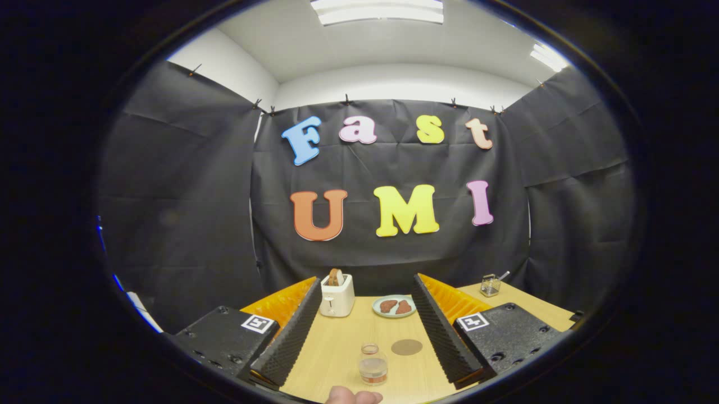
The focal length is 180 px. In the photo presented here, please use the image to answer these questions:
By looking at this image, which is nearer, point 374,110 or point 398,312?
point 398,312

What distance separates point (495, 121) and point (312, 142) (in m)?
1.38

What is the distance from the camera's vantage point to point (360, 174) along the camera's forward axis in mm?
986

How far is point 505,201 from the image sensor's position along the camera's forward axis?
2.932ft

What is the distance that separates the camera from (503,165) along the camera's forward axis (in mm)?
918

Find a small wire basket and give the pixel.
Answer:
(490, 285)

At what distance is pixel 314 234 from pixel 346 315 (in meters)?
0.50

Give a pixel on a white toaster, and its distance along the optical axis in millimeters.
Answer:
(337, 296), 599 millimeters

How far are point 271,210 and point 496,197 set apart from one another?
53.55 inches

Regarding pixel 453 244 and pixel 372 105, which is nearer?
pixel 453 244

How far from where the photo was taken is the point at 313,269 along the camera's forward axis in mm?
892

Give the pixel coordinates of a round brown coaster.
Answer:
(406, 347)

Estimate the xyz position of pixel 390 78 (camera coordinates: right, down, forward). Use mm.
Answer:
(292, -1622, 1522)

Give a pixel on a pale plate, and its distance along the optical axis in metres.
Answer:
(395, 315), 0.596 metres

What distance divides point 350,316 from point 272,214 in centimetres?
72.6

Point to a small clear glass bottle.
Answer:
(373, 365)

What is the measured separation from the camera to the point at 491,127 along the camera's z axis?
3.197 ft

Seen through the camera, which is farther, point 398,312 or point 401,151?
point 401,151

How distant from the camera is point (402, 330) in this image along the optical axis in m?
0.49

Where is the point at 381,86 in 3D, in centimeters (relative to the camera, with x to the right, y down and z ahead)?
(17.5, -143.2, 151.6)

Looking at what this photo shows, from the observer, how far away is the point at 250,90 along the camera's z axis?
51.80 inches

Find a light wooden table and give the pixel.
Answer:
[337,353]

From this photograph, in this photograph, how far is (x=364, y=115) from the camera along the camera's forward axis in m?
1.05
